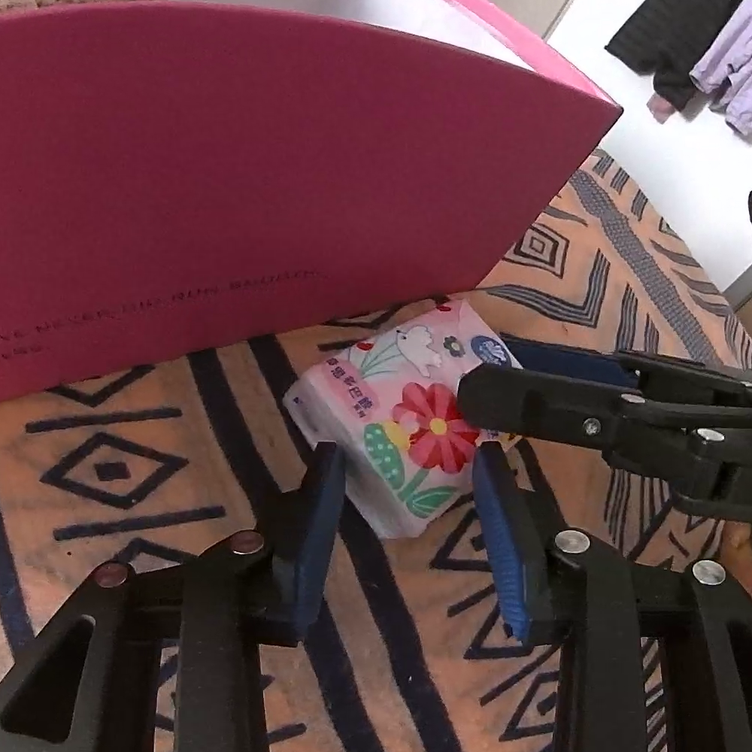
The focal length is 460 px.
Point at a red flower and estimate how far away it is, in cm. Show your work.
Pixel: (444, 440)
Edges: (404, 387), (461, 468)
Apparent size = sqrt((461 - 404)^2 + (468 - 387)^2) = 99 px
Physical size ≈ 2.7 cm
Distance = focal length * physical size / apparent size = 460 * 2.7 / 99 = 12.5 cm
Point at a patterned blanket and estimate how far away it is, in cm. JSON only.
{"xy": [176, 481], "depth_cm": 10.6}
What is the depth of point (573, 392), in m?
0.115
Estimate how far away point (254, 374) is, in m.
0.134
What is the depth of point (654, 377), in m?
0.159
